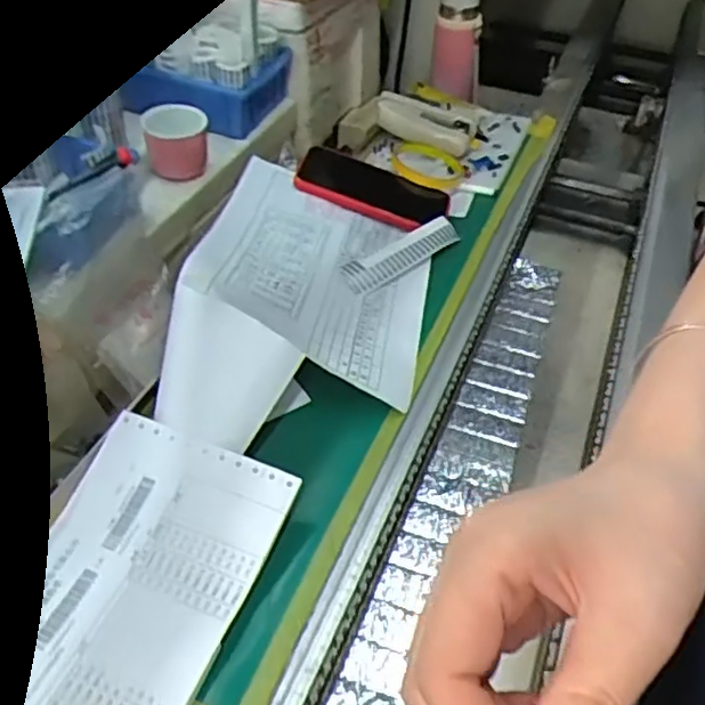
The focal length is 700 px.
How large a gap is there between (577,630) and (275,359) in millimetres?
360

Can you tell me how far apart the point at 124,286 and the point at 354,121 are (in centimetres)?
51.5

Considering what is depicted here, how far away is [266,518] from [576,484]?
275 mm

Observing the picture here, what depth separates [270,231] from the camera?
0.663 metres

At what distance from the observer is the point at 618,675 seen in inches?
6.97

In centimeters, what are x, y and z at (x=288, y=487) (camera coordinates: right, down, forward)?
(-4.3, 8.9, 46.5)

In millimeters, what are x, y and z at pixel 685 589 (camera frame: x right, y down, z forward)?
(88, 63, 187)

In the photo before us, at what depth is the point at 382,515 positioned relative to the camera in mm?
489

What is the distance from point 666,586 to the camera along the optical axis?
0.186m

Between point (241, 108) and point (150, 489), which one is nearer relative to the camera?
point (150, 489)

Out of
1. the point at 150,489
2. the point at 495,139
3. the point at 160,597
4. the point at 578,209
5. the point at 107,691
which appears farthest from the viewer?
the point at 578,209

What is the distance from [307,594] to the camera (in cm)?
43.5

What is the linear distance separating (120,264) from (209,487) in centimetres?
24.1

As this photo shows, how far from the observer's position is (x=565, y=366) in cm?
76.4

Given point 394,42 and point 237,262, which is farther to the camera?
point 394,42

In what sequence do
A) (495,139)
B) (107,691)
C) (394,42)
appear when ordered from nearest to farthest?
1. (107,691)
2. (495,139)
3. (394,42)

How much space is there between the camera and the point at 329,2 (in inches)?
33.00

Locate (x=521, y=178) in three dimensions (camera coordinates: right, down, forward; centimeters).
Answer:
(19.5, -20.1, 81.2)

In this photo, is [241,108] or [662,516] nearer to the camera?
[662,516]

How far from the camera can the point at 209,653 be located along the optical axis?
403mm

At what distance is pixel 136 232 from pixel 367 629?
38.4 centimetres

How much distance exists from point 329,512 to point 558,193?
65.7 centimetres

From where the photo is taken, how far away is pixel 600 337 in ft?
2.625
